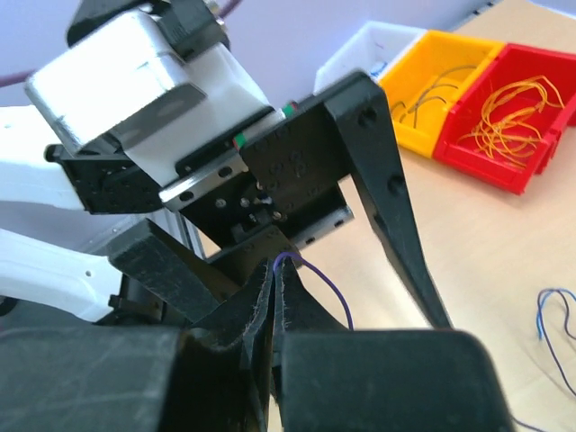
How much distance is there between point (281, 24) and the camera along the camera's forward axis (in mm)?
571

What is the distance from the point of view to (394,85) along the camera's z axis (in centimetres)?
54.7

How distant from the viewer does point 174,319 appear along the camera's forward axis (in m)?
0.465

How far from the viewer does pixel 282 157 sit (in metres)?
0.152

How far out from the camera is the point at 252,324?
0.079 m

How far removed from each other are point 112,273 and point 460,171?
1.535ft

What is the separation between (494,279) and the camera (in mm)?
405

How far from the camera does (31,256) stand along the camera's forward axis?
352 millimetres

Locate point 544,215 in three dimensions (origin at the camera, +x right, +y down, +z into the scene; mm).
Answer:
(306, -4, 421)

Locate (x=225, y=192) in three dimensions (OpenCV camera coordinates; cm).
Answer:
(-3.1, -1.3, 17.2)

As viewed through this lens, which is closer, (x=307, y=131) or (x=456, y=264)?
(x=307, y=131)

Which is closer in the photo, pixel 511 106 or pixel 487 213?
pixel 487 213

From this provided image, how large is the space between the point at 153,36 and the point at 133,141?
4.3 centimetres

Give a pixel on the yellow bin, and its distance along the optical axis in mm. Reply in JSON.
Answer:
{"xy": [450, 40], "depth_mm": 527}

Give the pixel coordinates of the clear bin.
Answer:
(360, 49)

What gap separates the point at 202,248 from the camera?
59.6cm

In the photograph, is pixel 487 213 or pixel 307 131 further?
pixel 487 213

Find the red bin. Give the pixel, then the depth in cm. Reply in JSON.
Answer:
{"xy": [491, 166], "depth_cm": 43.4}

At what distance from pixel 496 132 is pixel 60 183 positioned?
0.517 metres

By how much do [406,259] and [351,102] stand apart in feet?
0.231
